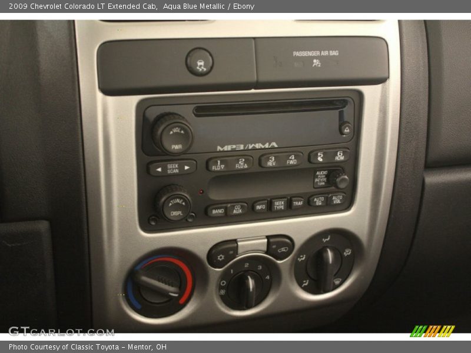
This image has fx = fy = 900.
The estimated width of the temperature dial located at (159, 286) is 6.0 cm.
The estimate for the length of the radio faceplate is 18.2 cm.
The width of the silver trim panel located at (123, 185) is 25.8 cm.
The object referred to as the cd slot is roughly 12.7 cm long.
